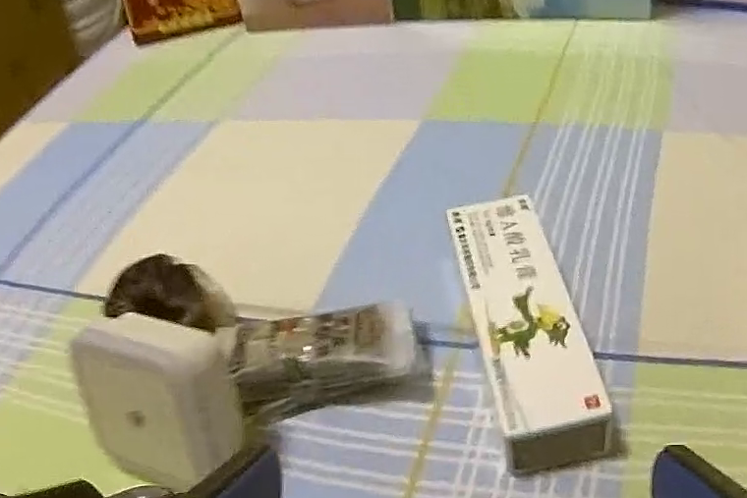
1. If the arm was aimed at the dark scrunchie but stopped at the dark wrapped packet at x=325, y=362, on which side of its target did it miss, right or left?
(1) left
(2) right
2
2. Which way should a virtual pan shift the view, right or left, so that the white square night light drifts toward the edge?
(1) right
(2) left
1
3. If you stood facing the lens, would the dark wrapped packet at x=325, y=362 be on your right compared to the dark scrunchie?
(1) yes
(2) no
2
4. Is more or less of the long white medicine box at x=534, y=335 found on the photo's right half than on its left half?
(1) less
(2) more
2
5. Scanning this image left to right, as in English, would you reach the long white medicine box at x=534, y=335 after or before the centre?
(1) after
(2) before
1
